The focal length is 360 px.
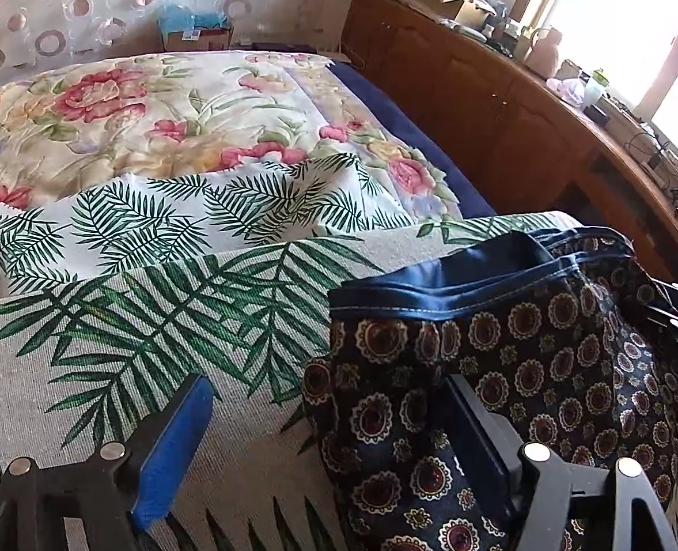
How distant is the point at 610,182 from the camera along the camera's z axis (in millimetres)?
874

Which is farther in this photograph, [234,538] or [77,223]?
[77,223]

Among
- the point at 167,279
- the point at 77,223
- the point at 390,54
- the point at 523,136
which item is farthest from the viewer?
the point at 390,54

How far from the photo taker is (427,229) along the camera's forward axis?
0.201m

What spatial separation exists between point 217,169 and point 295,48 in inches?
57.48

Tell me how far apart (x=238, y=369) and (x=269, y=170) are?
1.452 feet

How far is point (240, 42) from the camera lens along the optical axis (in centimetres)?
143.0

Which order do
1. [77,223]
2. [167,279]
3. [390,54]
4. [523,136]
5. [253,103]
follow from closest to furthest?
[167,279] < [77,223] < [253,103] < [523,136] < [390,54]

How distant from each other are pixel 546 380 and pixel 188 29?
5.436 ft

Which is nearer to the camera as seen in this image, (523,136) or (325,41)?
(523,136)

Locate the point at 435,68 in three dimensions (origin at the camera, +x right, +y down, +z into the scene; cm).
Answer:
(41.7, -88.4, 130.4)

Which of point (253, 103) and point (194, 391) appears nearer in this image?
point (194, 391)

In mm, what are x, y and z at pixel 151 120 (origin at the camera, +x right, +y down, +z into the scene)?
(-376, -319, 603)

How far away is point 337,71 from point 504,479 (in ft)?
4.021

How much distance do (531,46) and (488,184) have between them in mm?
663

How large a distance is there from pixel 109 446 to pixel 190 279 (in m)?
0.086

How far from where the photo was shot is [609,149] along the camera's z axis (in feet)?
2.760

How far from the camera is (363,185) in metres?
0.488

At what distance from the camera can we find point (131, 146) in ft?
1.770

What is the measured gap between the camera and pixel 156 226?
1.212 feet

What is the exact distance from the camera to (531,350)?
0.121m

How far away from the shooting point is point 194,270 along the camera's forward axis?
14.5 cm

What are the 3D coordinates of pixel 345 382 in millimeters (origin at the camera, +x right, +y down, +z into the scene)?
(2, 30, 98)
